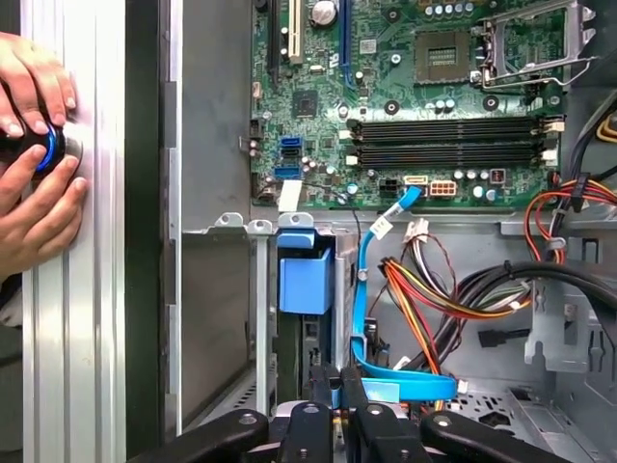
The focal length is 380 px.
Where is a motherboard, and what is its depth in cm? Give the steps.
Position in the image: (382, 96)
Opposite edges: (252, 106), (563, 106)
Size in the image = 563 - 252 = 311 px
True size ≈ 24.4 cm
Depth = focal length × true size / size in the image = 380 × 24.4 / 311 = 29.8 cm
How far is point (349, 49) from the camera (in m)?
0.306
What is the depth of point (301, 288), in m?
0.182
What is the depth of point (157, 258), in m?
0.180
